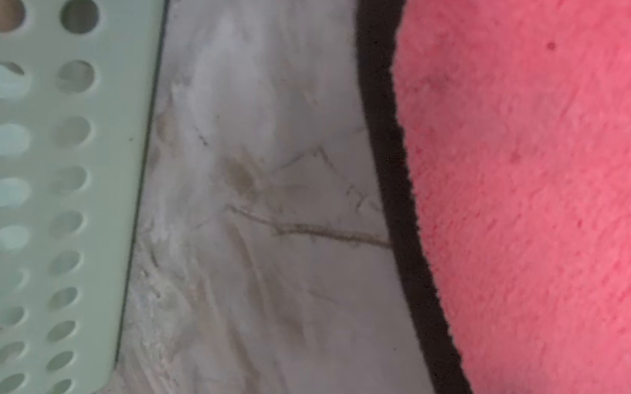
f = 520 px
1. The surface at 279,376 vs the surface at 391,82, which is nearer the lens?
the surface at 391,82
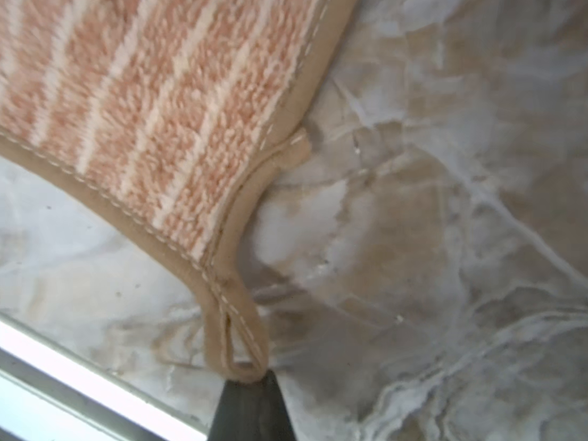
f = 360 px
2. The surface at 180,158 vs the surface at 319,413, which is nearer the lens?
the surface at 180,158
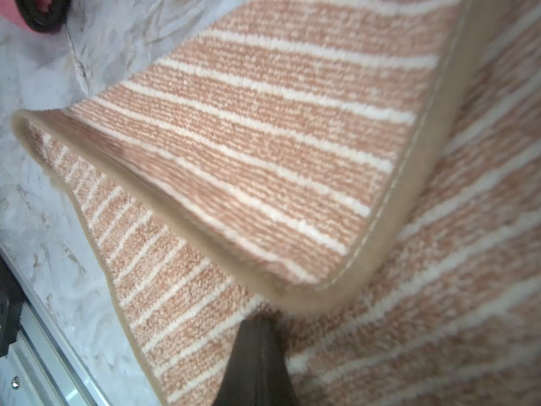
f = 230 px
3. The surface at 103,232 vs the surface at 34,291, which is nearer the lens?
the surface at 103,232
